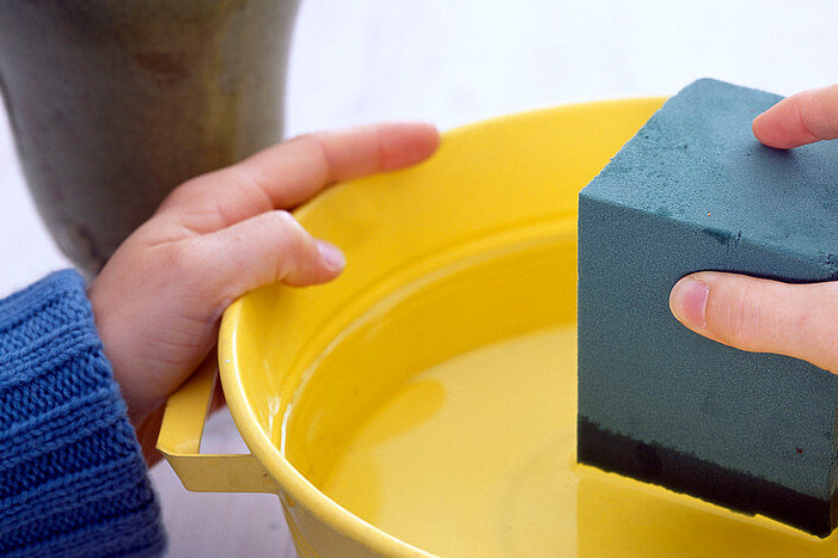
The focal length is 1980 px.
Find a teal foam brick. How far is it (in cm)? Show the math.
Location: (696, 376)
Endpoints: (703, 80), (742, 510)
Span in pixels = sqrt((742 - 703)**2 + (510 - 80)**2) = 432 px
True span ~ 12.4 cm
Distance from the camera = focal length * true span / span in pixels = 1980 * 12.4 / 432 = 56.8 cm
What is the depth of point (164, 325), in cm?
58.1
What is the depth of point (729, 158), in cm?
57.4
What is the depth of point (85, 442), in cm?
56.0
